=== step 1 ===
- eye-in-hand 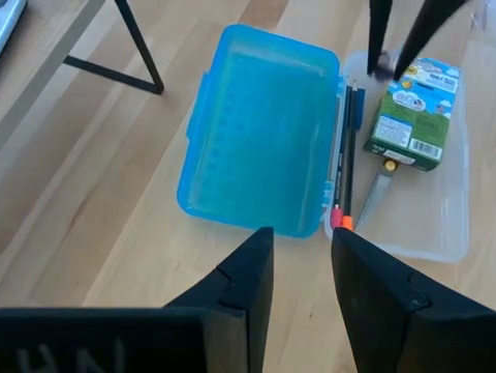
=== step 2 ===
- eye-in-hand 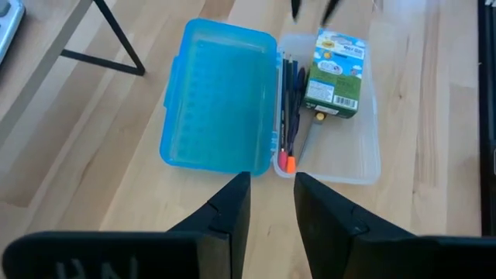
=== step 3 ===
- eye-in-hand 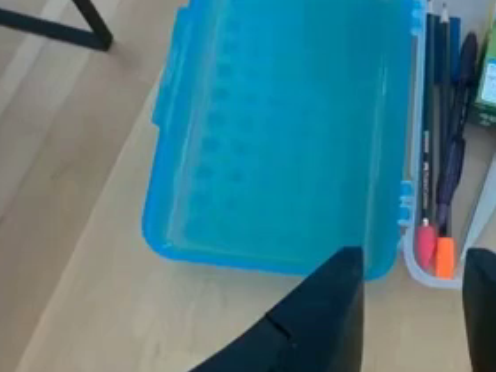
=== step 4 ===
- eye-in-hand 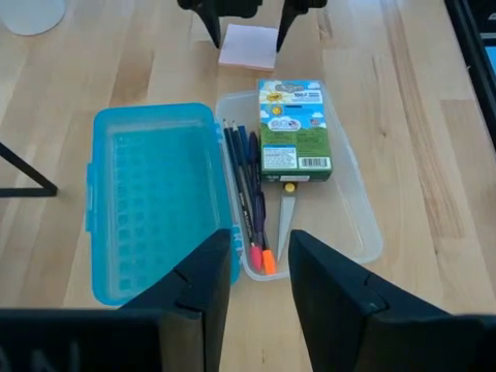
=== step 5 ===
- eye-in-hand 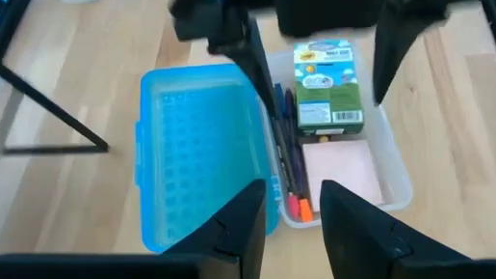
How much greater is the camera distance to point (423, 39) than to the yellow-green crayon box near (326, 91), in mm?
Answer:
roughly 68 mm
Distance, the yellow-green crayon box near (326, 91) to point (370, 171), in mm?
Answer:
roughly 103 mm
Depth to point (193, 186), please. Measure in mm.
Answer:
roughly 354 mm
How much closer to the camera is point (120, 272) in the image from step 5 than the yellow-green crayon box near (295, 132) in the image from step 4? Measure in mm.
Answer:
327 mm
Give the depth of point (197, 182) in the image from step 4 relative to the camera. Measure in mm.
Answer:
roughly 377 mm
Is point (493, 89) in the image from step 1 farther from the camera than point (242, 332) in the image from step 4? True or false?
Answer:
true
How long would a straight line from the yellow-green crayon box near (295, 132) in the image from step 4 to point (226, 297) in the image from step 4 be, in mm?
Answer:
roughly 288 mm
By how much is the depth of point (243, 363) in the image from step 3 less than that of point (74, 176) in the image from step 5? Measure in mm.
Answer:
326 mm
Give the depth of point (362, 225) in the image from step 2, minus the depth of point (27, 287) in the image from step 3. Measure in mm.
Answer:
-289 mm
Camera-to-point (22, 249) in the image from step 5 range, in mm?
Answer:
roughly 358 mm
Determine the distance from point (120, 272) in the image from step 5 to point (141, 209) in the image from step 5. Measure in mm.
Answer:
roughly 301 mm
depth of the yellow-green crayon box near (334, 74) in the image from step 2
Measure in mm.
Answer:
roughly 343 mm
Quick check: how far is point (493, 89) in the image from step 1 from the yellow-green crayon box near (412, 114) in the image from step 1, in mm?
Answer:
roughly 152 mm
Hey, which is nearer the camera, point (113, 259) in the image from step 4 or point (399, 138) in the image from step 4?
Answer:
point (113, 259) in the image from step 4
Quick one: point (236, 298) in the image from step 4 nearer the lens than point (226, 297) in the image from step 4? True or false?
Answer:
false
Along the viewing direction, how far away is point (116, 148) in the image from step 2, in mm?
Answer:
roughly 337 mm
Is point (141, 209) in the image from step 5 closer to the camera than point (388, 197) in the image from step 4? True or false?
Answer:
true
